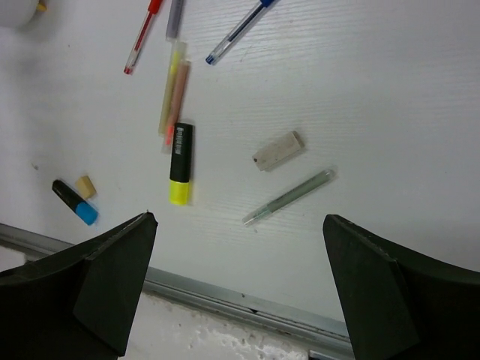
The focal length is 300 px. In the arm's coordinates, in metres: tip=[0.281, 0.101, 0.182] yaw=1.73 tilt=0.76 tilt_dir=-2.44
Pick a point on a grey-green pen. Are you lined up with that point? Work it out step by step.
Grey-green pen: pixel (325, 176)
Going straight down, the gripper lands at: (316, 163)
Error right in the picture ~ 0.011 m
Error up in the picture ~ -0.012 m
Picture right, in the arm's axes = (cos(yaw), sin(yaw)) = (cos(1.73), sin(1.73)) = (-0.159, 0.987)
Picture up, in the arm's axes = (-sin(yaw), cos(yaw)) = (-0.987, -0.159)
Move = error right * picture right + error up * picture up = 0.011 * (-0.159, 0.987) + (-0.012) * (-0.987, -0.159) = (0.010, 0.013) m
Target = tip + move = (0.281, 0.101) + (0.010, 0.013) = (0.291, 0.114) m
Distance to move = sqrt(0.010**2 + 0.013**2) = 0.016 m
Lined up (within 0.02 m)? 0.016 < 0.02, so yes
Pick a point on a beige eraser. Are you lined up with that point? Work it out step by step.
Beige eraser: pixel (85, 187)
Going straight down, the gripper lands at: (316, 163)
Error right in the picture ~ -0.357 m
Error up in the picture ~ -0.063 m
Picture right, in the arm's axes = (cos(yaw), sin(yaw)) = (cos(1.73), sin(1.73)) = (-0.159, 0.987)
Picture up, in the arm's axes = (-sin(yaw), cos(yaw)) = (-0.987, -0.159)
Move = error right * picture right + error up * picture up = -0.357 * (-0.159, 0.987) + (-0.063) * (-0.987, -0.159) = (0.119, -0.342) m
Target = tip + move = (0.281, 0.101) + (0.119, -0.342) = (0.400, -0.241) m
Distance to move = sqrt(0.119**2 + (-0.342)**2) = 0.362 m
Lined up (within 0.02 m)? 0.362 >= 0.02, so no
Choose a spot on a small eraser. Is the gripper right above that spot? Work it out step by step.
Small eraser: pixel (289, 144)
Going straight down, the gripper lands at: (316, 163)
Error right in the picture ~ -0.026 m
Error up in the picture ~ 0.019 m
Picture right, in the arm's axes = (cos(yaw), sin(yaw)) = (cos(1.73), sin(1.73)) = (-0.159, 0.987)
Picture up, in the arm's axes = (-sin(yaw), cos(yaw)) = (-0.987, -0.159)
Move = error right * picture right + error up * picture up = -0.026 * (-0.159, 0.987) + 0.019 * (-0.987, -0.159) = (-0.015, -0.029) m
Target = tip + move = (0.281, 0.101) + (-0.015, -0.029) = (0.266, 0.072) m
Distance to move = sqrt((-0.015)**2 + (-0.029)**2) = 0.033 m
Lined up (within 0.02 m)? 0.033 >= 0.02, so no
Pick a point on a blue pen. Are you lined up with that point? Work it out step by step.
Blue pen: pixel (215, 52)
Going straight down, the gripper lands at: (316, 163)
Error right in the picture ~ -0.116 m
Error up in the picture ~ 0.117 m
Picture right, in the arm's axes = (cos(yaw), sin(yaw)) = (cos(1.73), sin(1.73)) = (-0.159, 0.987)
Picture up, in the arm's axes = (-sin(yaw), cos(yaw)) = (-0.987, -0.159)
Move = error right * picture right + error up * picture up = -0.116 * (-0.159, 0.987) + 0.117 * (-0.987, -0.159) = (-0.097, -0.133) m
Target = tip + move = (0.281, 0.101) + (-0.097, -0.133) = (0.184, -0.032) m
Distance to move = sqrt((-0.097)**2 + (-0.133)**2) = 0.165 m
Lined up (within 0.02 m)? 0.165 >= 0.02, so no
